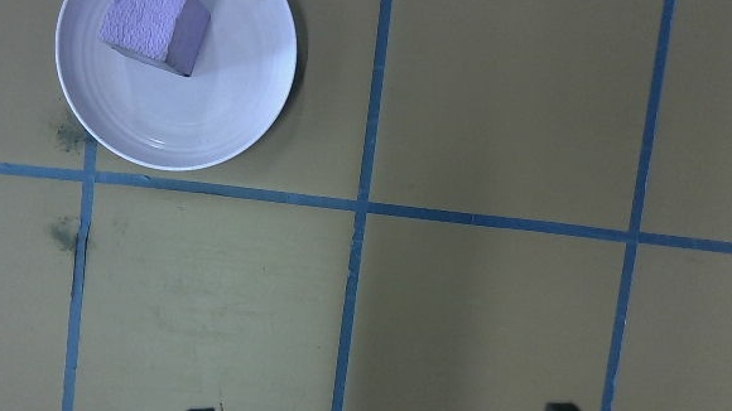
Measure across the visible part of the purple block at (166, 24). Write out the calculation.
True size: about 7.5 cm
Opposite edges: (110, 5), (202, 36)
Apparent size = sqrt((202 - 110)^2 + (36 - 5)^2) = 97 px
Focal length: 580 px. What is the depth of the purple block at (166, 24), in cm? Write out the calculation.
Distance = focal length * true size / apparent size = 580 * 7.5 / 97 = 44.8 cm
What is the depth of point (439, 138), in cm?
50.5
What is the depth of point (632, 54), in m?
0.50
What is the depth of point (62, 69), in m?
0.48
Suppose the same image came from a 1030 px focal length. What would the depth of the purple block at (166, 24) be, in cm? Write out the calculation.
Distance = focal length * true size / apparent size = 1030 * 7.5 / 97 = 79.6 cm
